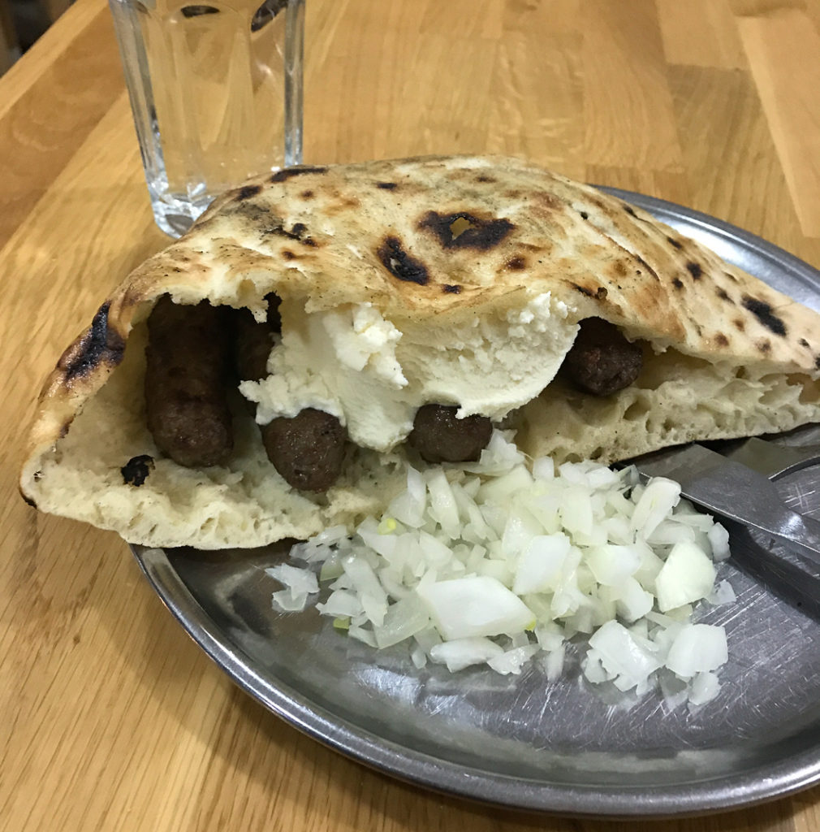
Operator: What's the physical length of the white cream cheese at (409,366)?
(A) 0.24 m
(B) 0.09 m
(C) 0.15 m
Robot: (B)
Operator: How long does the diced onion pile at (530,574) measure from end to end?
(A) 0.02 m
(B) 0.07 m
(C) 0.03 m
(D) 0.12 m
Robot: (D)
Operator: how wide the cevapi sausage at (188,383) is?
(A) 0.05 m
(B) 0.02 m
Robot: (B)
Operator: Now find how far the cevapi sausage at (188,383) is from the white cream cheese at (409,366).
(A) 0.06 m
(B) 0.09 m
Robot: (A)
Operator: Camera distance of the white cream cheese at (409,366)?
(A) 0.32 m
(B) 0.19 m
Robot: (A)
